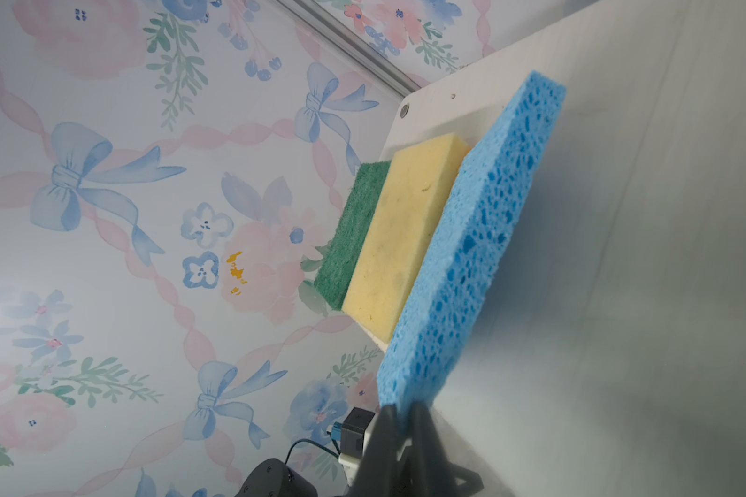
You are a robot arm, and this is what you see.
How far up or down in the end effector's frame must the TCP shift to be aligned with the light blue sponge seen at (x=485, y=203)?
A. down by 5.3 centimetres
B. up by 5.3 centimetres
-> B
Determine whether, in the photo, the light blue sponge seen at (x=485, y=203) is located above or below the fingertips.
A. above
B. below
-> A
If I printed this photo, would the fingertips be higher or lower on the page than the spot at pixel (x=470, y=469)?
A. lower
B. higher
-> B
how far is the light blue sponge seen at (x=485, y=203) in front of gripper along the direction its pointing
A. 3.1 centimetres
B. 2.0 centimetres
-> A
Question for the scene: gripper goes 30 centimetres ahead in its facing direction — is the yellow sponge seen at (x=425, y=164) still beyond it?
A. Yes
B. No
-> B
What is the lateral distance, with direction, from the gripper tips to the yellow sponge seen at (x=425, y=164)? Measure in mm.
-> Right by 16 millimetres.
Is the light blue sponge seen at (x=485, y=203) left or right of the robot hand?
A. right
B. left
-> A
